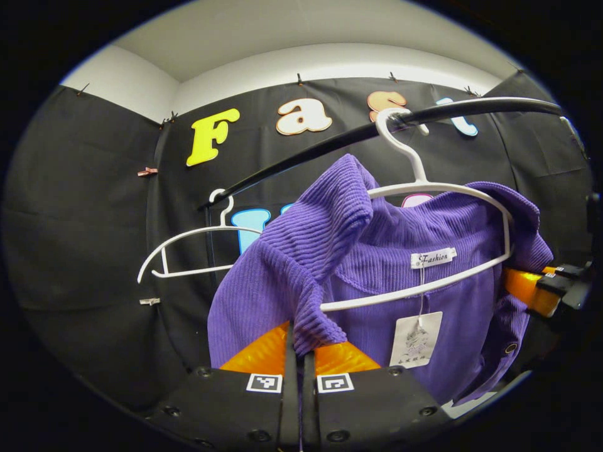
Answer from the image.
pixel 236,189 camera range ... 36.0 cm
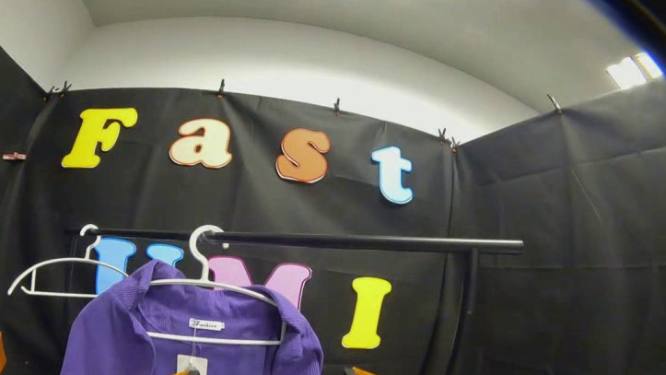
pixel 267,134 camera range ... 114.5 cm
